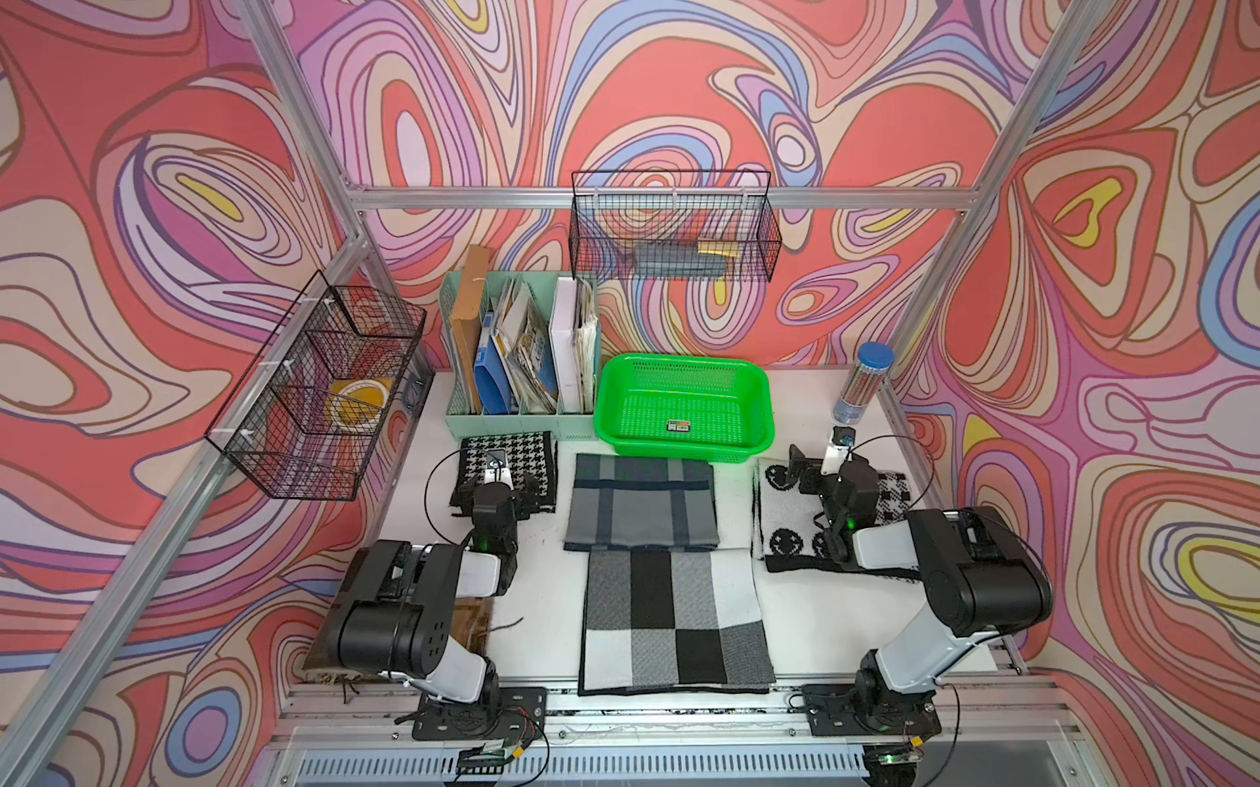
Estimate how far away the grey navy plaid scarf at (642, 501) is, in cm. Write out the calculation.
Actual size: about 30.0 cm
Endpoints: (569, 501), (716, 501)
Size in the image = 716 - 569 = 147 px
Focal length: about 480 px
Depth = focal length * actual size / size in the image = 480 * 30.0 / 147 = 98.0 cm
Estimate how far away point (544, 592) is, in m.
0.97
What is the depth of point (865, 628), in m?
0.84
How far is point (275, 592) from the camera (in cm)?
75.2
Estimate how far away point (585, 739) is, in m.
0.73
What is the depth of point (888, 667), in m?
0.64
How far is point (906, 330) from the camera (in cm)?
114.8
